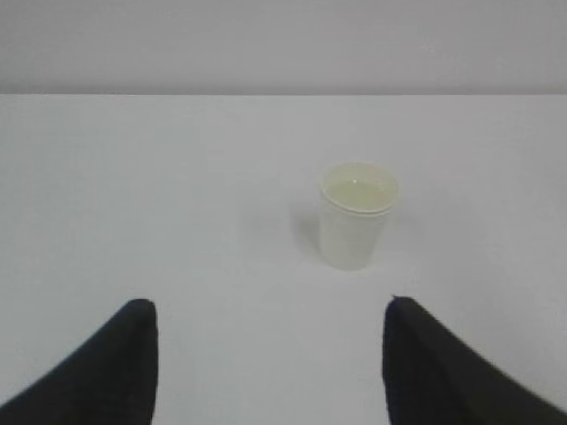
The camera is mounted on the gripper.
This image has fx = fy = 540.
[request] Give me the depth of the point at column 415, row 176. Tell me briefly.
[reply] Somewhere near 63.2 centimetres.
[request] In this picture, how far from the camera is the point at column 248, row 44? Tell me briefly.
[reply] The camera is 70.1 centimetres from the point at column 248, row 44.
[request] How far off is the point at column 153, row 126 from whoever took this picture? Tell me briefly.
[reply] It's 66.7 centimetres away.
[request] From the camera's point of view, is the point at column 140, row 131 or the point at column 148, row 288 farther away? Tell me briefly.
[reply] That's the point at column 140, row 131.
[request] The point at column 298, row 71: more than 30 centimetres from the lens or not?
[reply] yes
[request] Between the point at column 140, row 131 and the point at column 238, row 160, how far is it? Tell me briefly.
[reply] My estimate is 13.2 centimetres.
